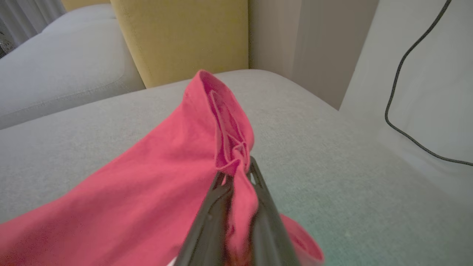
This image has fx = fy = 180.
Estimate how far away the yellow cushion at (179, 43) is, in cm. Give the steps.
Actual size ~ 30.3 cm
Edges: (126, 43), (248, 43)
Apparent size = 248 - 126 = 122 px
Distance = focal length * actual size / apparent size = 180 * 30.3 / 122 = 44.7 cm
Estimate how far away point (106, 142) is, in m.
0.227
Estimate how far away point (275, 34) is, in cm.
44.2
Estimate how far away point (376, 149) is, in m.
0.209
